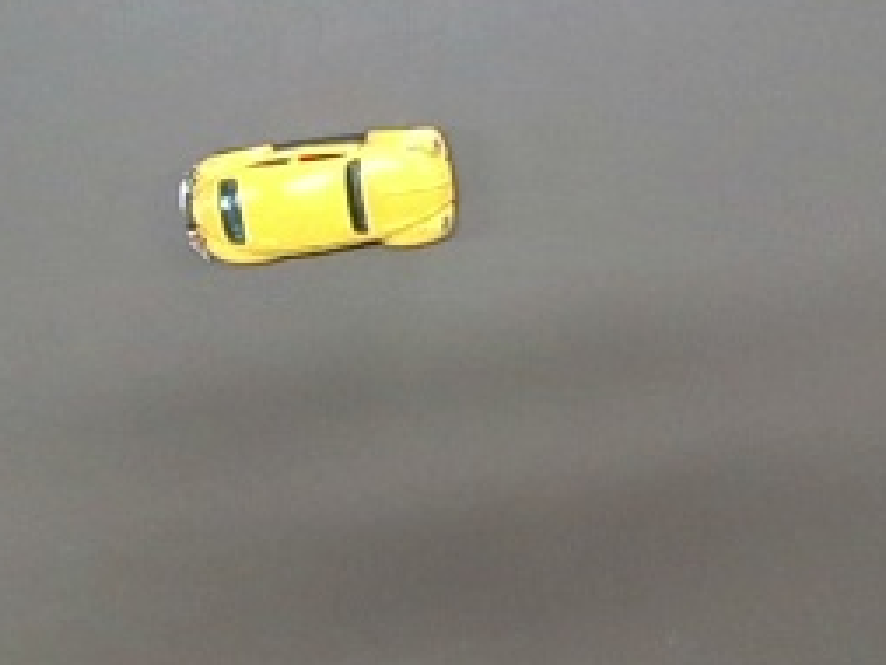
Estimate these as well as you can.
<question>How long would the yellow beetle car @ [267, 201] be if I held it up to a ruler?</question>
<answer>Probably 10.8 cm.</answer>
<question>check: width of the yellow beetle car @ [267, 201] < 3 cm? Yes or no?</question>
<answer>No.</answer>
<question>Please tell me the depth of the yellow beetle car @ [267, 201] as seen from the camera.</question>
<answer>The depth is 53.2 cm.</answer>
